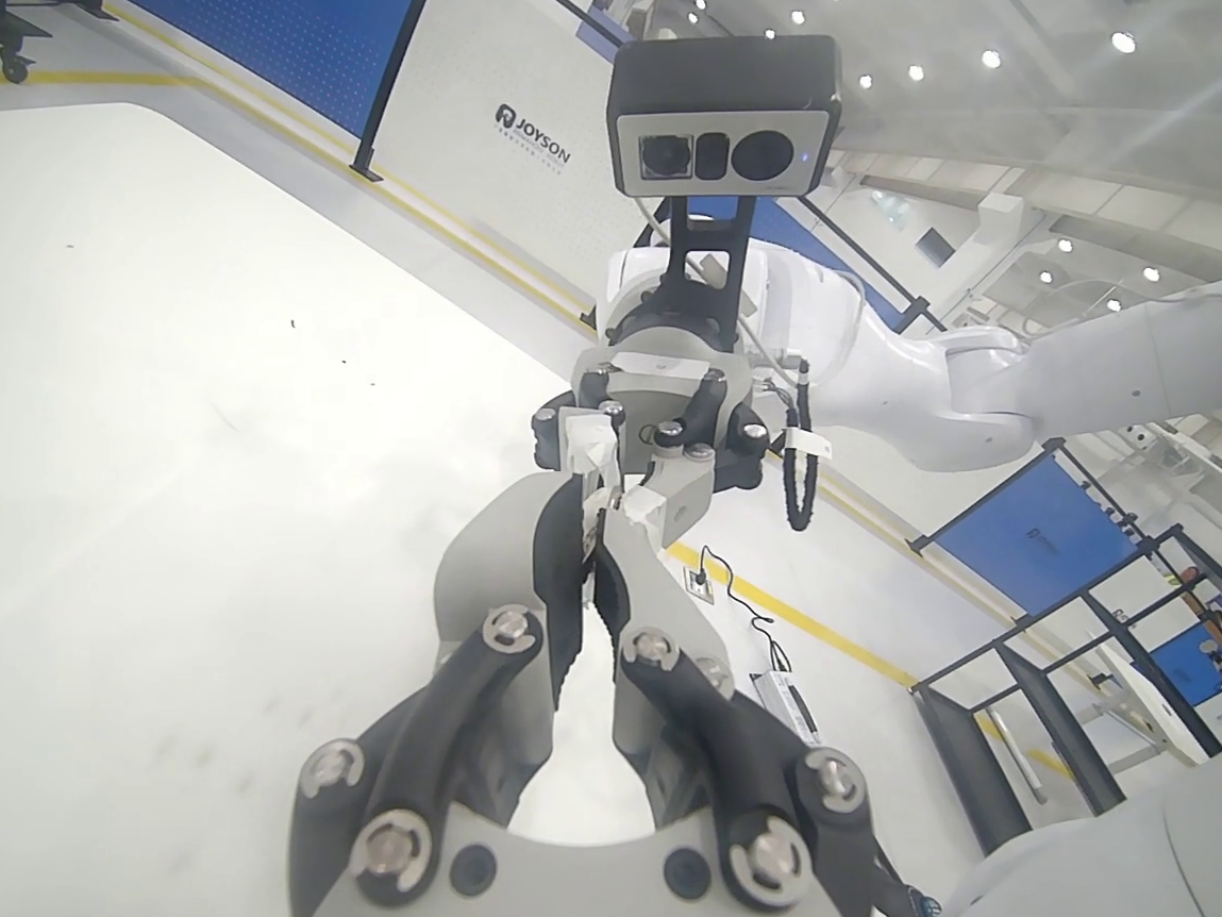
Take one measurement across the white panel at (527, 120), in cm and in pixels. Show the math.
Real size ≈ 94.2 cm
Opposite edges: (465, 219), (578, 40)
Apparent size = √((578 − 465)² + (219 − 40)²) = 212 px
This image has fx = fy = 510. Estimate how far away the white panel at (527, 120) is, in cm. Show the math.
Depth = focal length × real size ÷ apparent size = 510 × 94.2 ÷ 212 = 226.6 cm
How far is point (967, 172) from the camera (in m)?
4.459
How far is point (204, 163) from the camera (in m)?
0.447
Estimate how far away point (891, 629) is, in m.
2.414
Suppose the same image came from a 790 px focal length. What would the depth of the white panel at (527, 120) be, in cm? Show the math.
Depth = focal length × real size ÷ apparent size = 790 × 94.2 ÷ 212 = 351.0 cm
